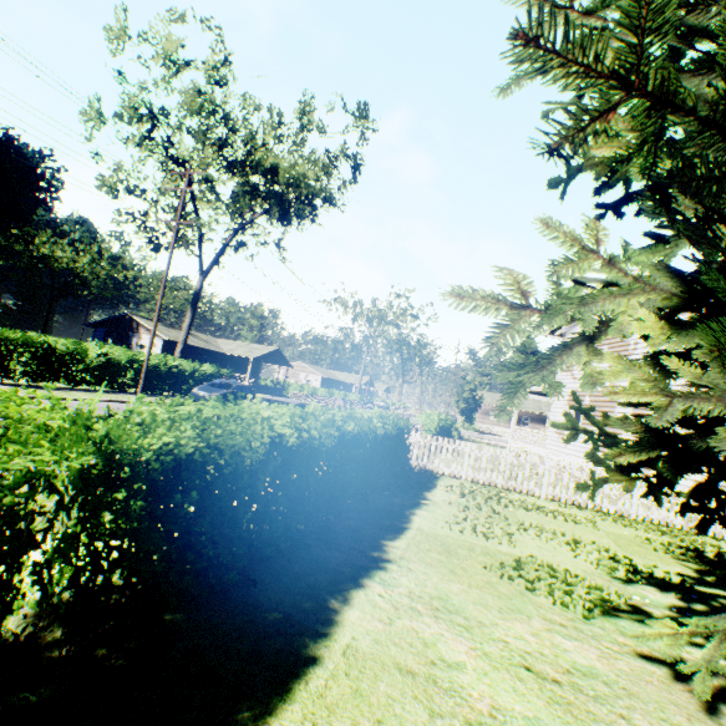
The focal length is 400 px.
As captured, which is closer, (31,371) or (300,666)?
(300,666)

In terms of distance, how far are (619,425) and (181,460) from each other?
153 inches

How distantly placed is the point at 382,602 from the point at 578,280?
4.00m

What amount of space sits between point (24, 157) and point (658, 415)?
61343 millimetres

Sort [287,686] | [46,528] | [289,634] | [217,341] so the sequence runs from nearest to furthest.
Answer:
[46,528], [287,686], [289,634], [217,341]

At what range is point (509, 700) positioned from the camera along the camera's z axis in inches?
126

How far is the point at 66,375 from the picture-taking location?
18.8 m

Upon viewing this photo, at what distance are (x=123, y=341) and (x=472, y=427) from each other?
144 ft

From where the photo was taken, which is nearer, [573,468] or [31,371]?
[573,468]

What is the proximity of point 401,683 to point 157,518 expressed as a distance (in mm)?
2335

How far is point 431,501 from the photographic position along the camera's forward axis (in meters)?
9.63

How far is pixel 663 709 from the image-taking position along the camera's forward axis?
11.3 feet

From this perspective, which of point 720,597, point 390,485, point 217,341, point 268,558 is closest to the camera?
point 268,558

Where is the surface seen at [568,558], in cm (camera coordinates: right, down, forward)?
(371, 353, 712)

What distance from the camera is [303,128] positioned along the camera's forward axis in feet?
85.0

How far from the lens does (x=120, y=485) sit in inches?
101

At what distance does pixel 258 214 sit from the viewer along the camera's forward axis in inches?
1191

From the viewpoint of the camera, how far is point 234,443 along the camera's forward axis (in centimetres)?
368

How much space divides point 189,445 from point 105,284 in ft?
299

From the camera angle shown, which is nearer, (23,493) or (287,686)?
(23,493)

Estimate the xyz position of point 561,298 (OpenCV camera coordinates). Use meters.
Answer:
(1.85, -0.60, 3.71)

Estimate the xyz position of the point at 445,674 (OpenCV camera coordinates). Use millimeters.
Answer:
(707, 2674, 3391)

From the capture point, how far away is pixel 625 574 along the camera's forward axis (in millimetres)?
6705
